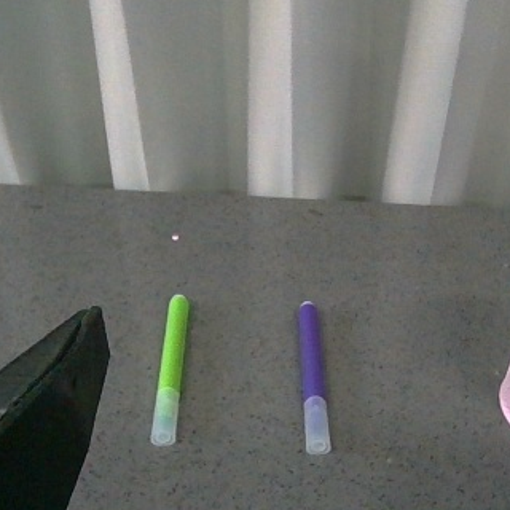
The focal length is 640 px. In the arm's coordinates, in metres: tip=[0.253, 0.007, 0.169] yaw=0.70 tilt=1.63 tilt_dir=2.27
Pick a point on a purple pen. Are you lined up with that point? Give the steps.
Purple pen: pixel (311, 375)
Where the gripper would land if it went straight down: below the image
Gap right in the image ≈ 0.006 m
Gap up in the image ≈ 0.267 m
Image right, in the arm's axes = (cos(yaw), sin(yaw)) = (cos(0.70), sin(0.70)) = (0.765, 0.644)
Image up, in the arm's axes = (-sin(yaw), cos(yaw)) = (-0.644, 0.765)
Move = gap right × image right + gap up × image up = 0.006 × (0.765, 0.644) + 0.267 × (-0.644, 0.765) = (-0.167, 0.208) m
New position = tip + move = (0.253, 0.007) + (-0.167, 0.208) = (0.086, 0.215) m
Distance to move = √((-0.167)² + 0.208²) = 0.267 m
Lined up (within 0.02 m)? 0.267 ≥ 0.02, so no
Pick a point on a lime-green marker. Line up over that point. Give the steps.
Lime-green marker: pixel (169, 368)
Where the gripper would land if it went straight down: below the image
Gap right in the image ≈ -0.094 m
Gap up in the image ≈ 0.266 m
Image right, in the arm's axes = (cos(yaw), sin(yaw)) = (cos(0.70), sin(0.70)) = (0.765, 0.644)
Image up, in the arm's axes = (-sin(yaw), cos(yaw)) = (-0.644, 0.765)
Move = gap right × image right + gap up × image up = -0.094 × (0.765, 0.644) + 0.266 × (-0.644, 0.765) = (-0.243, 0.143) m
New position = tip + move = (0.253, 0.007) + (-0.243, 0.143) = (0.010, 0.150) m
Distance to move = √((-0.243)² + 0.143²) = 0.282 m
Already lined up (within 0.02 m)? 0.282 ≥ 0.02, so no
